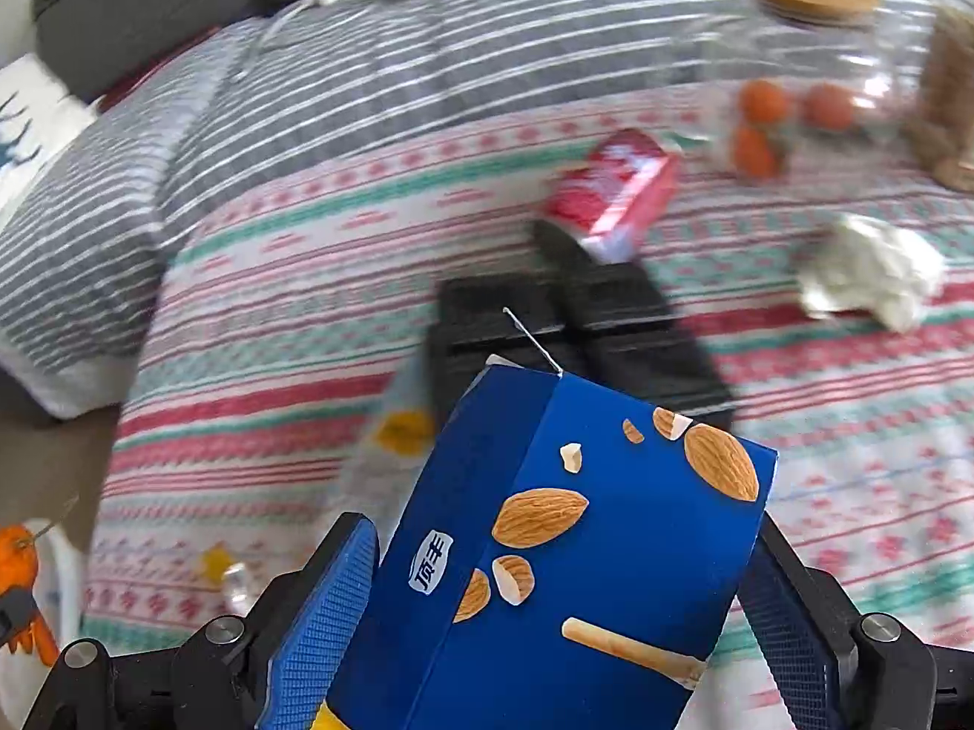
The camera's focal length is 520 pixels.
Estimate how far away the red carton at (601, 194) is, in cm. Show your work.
Physical span ≈ 5.1 cm
Edge pixels: (566, 171), (649, 226)
Span in pixels = √((649 - 566)² + (226 - 171)²) = 100 px
Distance from the camera = focal length · physical span / span in pixels = 520 · 5.1 / 100 = 26.5 cm
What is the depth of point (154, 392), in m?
0.297
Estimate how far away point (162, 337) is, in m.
0.322
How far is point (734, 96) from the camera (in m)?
0.264
